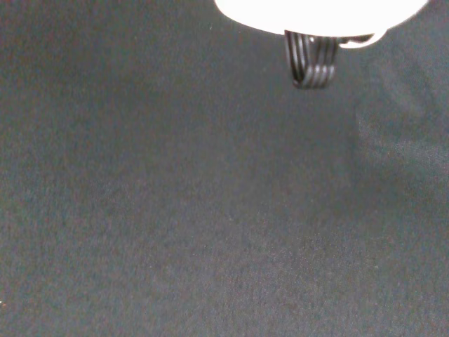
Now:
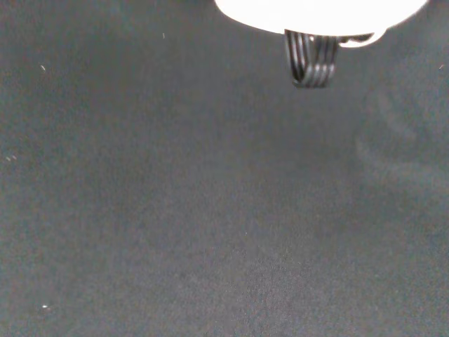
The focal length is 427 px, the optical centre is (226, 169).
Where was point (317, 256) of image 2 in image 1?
[310, 245]
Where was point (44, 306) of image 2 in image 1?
[0, 302]
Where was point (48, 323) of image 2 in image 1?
[4, 321]
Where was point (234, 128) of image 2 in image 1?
[218, 100]
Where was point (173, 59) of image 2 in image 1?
[146, 17]
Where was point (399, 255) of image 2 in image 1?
[401, 244]
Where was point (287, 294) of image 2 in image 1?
[276, 288]
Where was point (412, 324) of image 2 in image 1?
[414, 320]
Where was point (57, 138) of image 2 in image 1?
[11, 109]
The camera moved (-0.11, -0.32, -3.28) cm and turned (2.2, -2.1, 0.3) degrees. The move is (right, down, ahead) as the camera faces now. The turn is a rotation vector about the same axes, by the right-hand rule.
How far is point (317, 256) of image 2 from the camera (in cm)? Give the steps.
In image 1: (310, 245)
Lens distortion: small
Corrected for the turn = (310, 245) rotated by (-2.2, 2.1, -0.3) degrees = (328, 262)
Shift in x = 328 - 317 = 11 px
Pixels from centre = 328 - 226 = 102 px
Depth = (focal length * move right - pixels from centre * move ahead) / shift = (427 * (-0.11) - 102 * (-3.28)) / 11 = (-46.97 - (-334.56)) / 11 = 287.59 / 11 = 26.1 cm
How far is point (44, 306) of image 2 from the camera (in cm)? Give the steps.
In image 1: (0, 302)
Lens distortion: small
Corrected for the turn = (0, 302) rotated by (-2.2, 2.1, -0.3) degrees = (18, 319)
Shift in x = 18 - 44 = -26 px
Pixels from centre = 18 - 226 = -208 px
Depth = (focal length * move right - pixels from centre * move ahead) / shift = (427 * (-0.11) - (-208) * (-3.28)) / (-26) = (-46.97 - 682.24) / (-26) = -729.21 / (-26) = 28.0 cm
